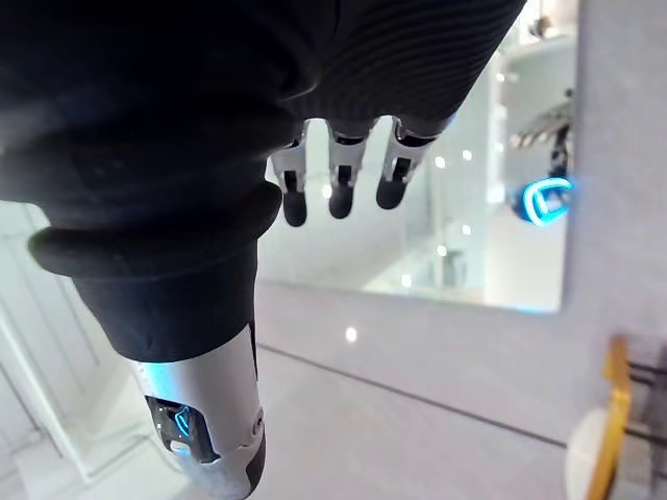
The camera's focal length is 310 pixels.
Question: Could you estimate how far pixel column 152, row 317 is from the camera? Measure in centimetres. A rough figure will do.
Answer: 6

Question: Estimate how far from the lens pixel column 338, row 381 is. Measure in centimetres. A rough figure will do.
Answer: 68

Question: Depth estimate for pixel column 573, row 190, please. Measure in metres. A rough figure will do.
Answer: 0.36

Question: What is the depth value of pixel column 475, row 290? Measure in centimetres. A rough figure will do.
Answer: 46

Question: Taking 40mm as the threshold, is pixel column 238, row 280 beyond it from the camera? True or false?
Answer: True.

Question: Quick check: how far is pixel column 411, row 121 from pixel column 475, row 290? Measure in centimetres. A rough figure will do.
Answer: 41

